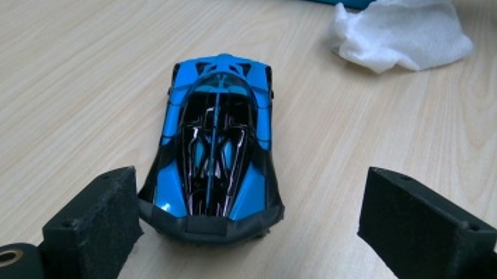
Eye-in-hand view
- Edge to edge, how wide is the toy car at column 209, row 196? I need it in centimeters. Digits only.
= 6.1
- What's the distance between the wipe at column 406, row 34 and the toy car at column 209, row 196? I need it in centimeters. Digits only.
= 19.4
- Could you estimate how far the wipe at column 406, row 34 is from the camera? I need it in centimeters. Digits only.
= 22.1
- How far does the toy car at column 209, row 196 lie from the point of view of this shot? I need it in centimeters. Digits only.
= 14.4
